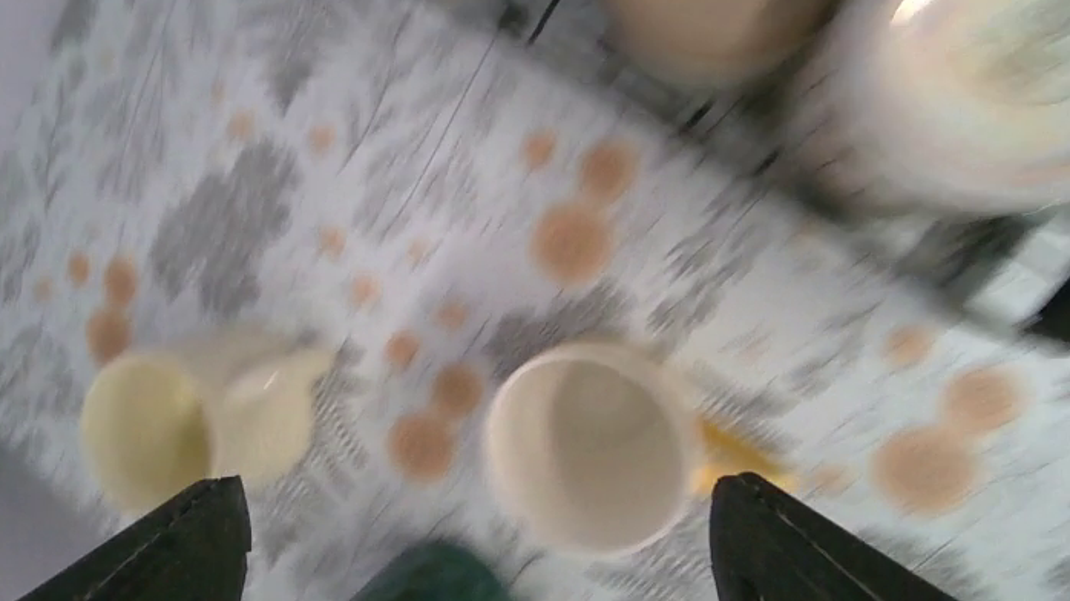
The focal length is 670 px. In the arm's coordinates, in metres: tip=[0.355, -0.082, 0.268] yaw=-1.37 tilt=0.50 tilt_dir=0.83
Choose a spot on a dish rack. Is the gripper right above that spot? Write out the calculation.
Dish rack: pixel (1012, 269)
Spot straight below the gripper: (634, 318)
Gap right in the picture ~ 0.163 m
Gap up in the picture ~ 0.024 m
Picture right, in the arm's axes = (cos(yaw), sin(yaw)) = (cos(-1.37), sin(-1.37)) = (0.199, -0.980)
Picture up, in the arm's axes = (-sin(yaw), cos(yaw)) = (0.980, 0.199)
Move = gap right * picture right + gap up * picture up = 0.163 * (0.199, -0.980) + 0.024 * (0.980, 0.199) = (0.056, -0.155) m
New position = tip + move = (0.355, -0.082) + (0.056, -0.155) = (0.411, -0.237) m
Length of the move = sqrt(0.056**2 + (-0.155)**2) = 0.165 m
Lined up (within 0.02 m)? 0.165 >= 0.02, so no
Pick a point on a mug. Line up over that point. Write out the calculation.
Mug: pixel (597, 437)
Spot straight below the gripper: (634, 318)
Gap right in the picture ~ -0.018 m
Gap up in the picture ~ -0.061 m
Picture right, in the arm's axes = (cos(yaw), sin(yaw)) = (cos(-1.37), sin(-1.37)) = (0.199, -0.980)
Picture up, in the arm's axes = (-sin(yaw), cos(yaw)) = (0.980, 0.199)
Move = gap right * picture right + gap up * picture up = -0.018 * (0.199, -0.980) + (-0.061) * (0.980, 0.199) = (-0.063, 0.006) m
New position = tip + move = (0.355, -0.082) + (-0.063, 0.006) = (0.292, -0.076) m
Length of the move = sqrt((-0.063)**2 + 0.006**2) = 0.063 m
Lined up before the move (within 0.02 m)? 0.063 >= 0.02, so no
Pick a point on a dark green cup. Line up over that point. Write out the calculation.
Dark green cup: pixel (434, 598)
Spot straight below the gripper: (634, 318)
Gap right in the picture ~ -0.091 m
Gap up in the picture ~ -0.132 m
Picture right, in the arm's axes = (cos(yaw), sin(yaw)) = (cos(-1.37), sin(-1.37)) = (0.199, -0.980)
Picture up, in the arm's axes = (-sin(yaw), cos(yaw)) = (0.980, 0.199)
Move = gap right * picture right + gap up * picture up = -0.091 * (0.199, -0.980) + (-0.132) * (0.980, 0.199) = (-0.147, 0.063) m
New position = tip + move = (0.355, -0.082) + (-0.147, 0.063) = (0.208, -0.019) m
Length of the move = sqrt((-0.147)**2 + 0.063**2) = 0.160 m
Lined up before the move (within 0.02 m)? 0.160 >= 0.02, so no
